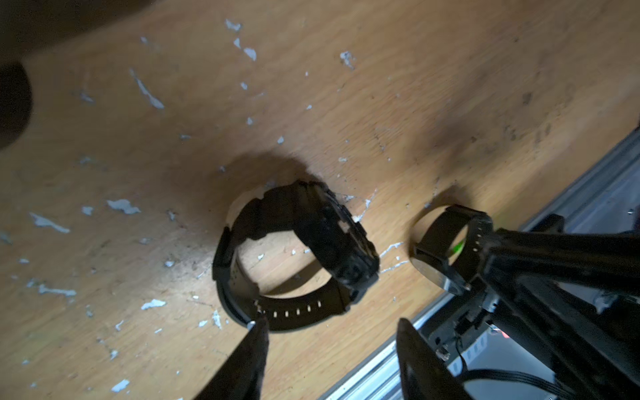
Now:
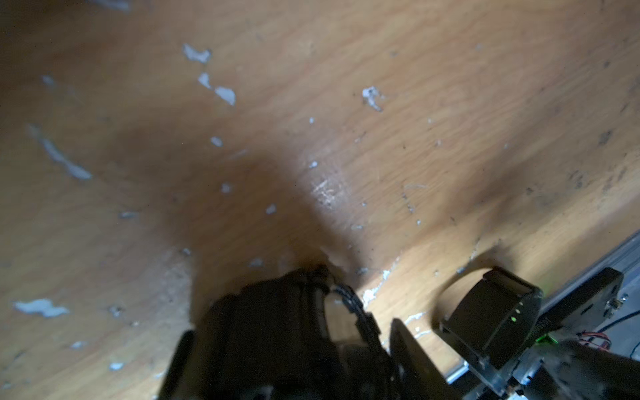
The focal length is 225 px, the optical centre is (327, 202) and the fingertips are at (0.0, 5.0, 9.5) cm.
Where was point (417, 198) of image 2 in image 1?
[386, 139]
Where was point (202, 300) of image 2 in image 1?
[232, 211]
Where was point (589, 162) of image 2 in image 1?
[518, 118]
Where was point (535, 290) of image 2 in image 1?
[483, 215]
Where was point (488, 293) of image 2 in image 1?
[449, 218]
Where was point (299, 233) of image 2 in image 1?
[301, 161]
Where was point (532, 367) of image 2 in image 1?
[499, 297]
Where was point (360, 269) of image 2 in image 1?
[348, 196]
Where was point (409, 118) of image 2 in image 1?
[374, 75]
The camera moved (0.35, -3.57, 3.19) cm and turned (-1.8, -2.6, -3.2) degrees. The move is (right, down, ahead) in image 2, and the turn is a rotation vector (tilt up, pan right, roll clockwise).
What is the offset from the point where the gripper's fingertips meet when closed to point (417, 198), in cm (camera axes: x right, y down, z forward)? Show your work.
Same point in image 1: (386, 139)
Lens distortion: small
With the camera's turn undone = (386, 139) rotated by (1.8, 2.6, 3.2) degrees = (401, 134)
Shift in y = 134 - 198 = -64 px
Pixels from centre = 134 - 202 = -68 px
Depth = (focal length · move down - pixels from centre · move ahead) / shift = (225 · (-3.57) - (-68) · 3.19) / (-64) = (-803.25 - (-216.92)) / (-64) = -586.33 / (-64) = 9.2 cm
Right of the camera = (x - centre x) · depth / focal length = (417 - 327) · 9.2 / 225 = 3.7 cm
Down from the camera = (y - centre y) · depth / focal length = (198 - 202) · 9.2 / 225 = -0.2 cm
Offset = (right, down, depth) - fingertips = (3.7, -0.2, 9.2) - (0.0, 5.0, 9.5) = (3.7, -5.2, -0.3) cm
Between the fingers? no
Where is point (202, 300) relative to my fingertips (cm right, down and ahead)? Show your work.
Same point in image 1: (232, 211)
Lens distortion: small
With the camera's turn undone = (232, 211) rotated by (1.8, 2.6, 3.2) degrees = (244, 199)
Shift in y = 199 - 300 = -101 px
Pixels from centre = 199 - 202 = -3 px
Depth = (focal length · move down - pixels from centre · move ahead) / shift = (225 · (-3.57) - (-3) · 3.19) / (-101) = (-803.25 - (-9.57)) / (-101) = -793.68 / (-101) = 7.9 cm
Right of the camera ≈ -4.4 cm
Down from the camera ≈ 3.2 cm
Offset = (right, down, depth) - fingertips = (-4.4, 3.2, 7.9) - (0.0, 5.0, 9.5) = (-4.4, -1.8, -1.6) cm
Between the fingers? no
